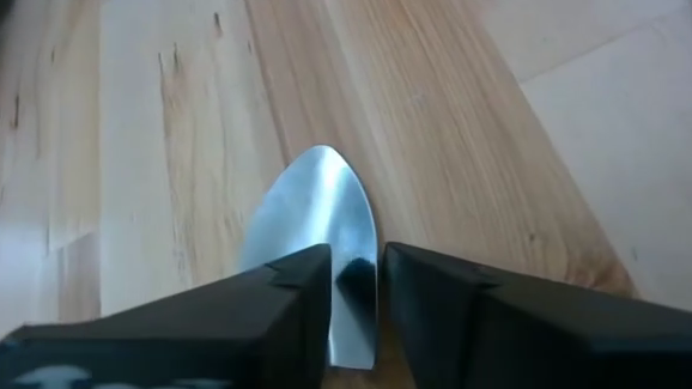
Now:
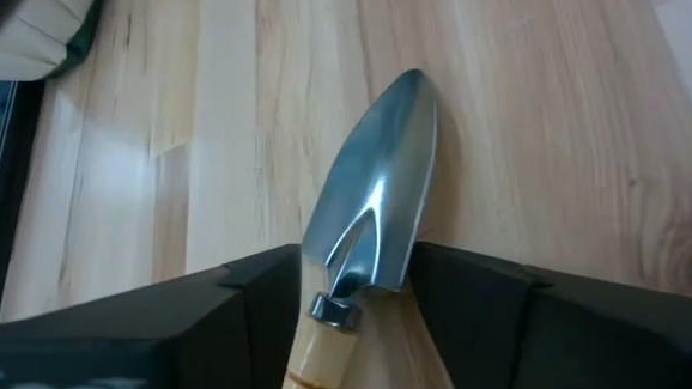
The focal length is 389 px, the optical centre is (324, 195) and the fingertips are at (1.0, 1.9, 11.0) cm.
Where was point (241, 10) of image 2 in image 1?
[145, 90]
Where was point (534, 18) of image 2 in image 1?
[426, 93]
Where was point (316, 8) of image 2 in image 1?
[225, 88]
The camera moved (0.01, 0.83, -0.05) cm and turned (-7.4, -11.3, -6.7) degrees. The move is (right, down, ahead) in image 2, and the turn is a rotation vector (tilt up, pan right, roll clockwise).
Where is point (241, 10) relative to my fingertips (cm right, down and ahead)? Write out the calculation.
Same point in image 1: (145, 90)
Lens distortion: small
Without the rotation = (145, 90) rotated by (7.4, 11.3, 6.7) degrees = (241, 27)
Shift in y = 27 - 10 = 17 px
Pixels from centre = 27 - 195 = -168 px
Depth = (focal length · move down - pixels from centre · move ahead) / shift = (389 · 0.83 - (-168) · (-0.05)) / 17 = (322.87 - 8.4) / 17 = 314.47 / 17 = 18.5 cm
Right of the camera = (x - centre x) · depth / focal length = (241 - 324) · 18.5 / 389 = -3.9 cm
Down from the camera = (y - centre y) · depth / focal length = (10 - 195) · 18.5 / 389 = -8.8 cm
From the fingertips = (right, down, depth) - fingertips = (-3.9, -8.8, 18.5) - (1.0, 1.9, 11.0) = (-4.9, -10.7, 7.5) cm
Would the fingertips close on that exact spot? no
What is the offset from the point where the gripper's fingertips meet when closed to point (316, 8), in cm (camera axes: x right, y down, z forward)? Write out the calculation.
Same point in image 1: (225, 88)
Lens distortion: small
Without the rotation = (225, 88) rotated by (7.4, 11.3, 6.7) degrees = (317, 29)
Shift in y = 29 - 8 = 21 px
Pixels from centre = 29 - 195 = -166 px
Depth = (focal length · move down - pixels from centre · move ahead) / shift = (389 · 0.83 - (-166) · (-0.05)) / 21 = (322.87 - 8.3) / 21 = 314.57 / 21 = 15.0 cm
Right of the camera = (x - centre x) · depth / focal length = (316 - 324) · 15.0 / 389 = -0.3 cm
Down from the camera = (y - centre y) · depth / focal length = (8 - 195) · 15.0 / 389 = -7.2 cm
From the fingertips = (right, down, depth) - fingertips = (-0.3, -7.2, 15.0) - (1.0, 1.9, 11.0) = (-1.3, -9.1, 4.0) cm
Would the fingertips close on that exact spot? no
